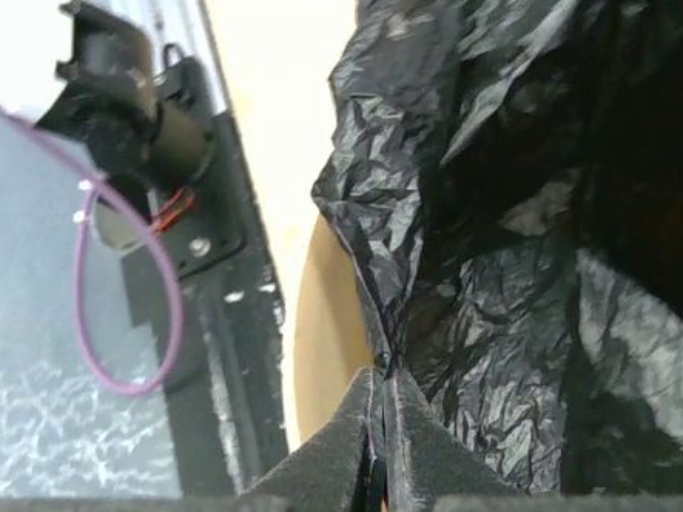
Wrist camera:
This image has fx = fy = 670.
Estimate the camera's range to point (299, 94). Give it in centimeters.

Somewhere near 55.0 cm.

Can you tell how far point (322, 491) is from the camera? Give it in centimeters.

The depth is 7.8 cm.

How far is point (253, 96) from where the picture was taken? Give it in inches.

Approximately 22.5 in.

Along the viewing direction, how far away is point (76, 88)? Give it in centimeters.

Around 43.7 cm.

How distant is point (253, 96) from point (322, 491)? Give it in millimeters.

524 mm

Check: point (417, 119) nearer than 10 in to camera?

Yes

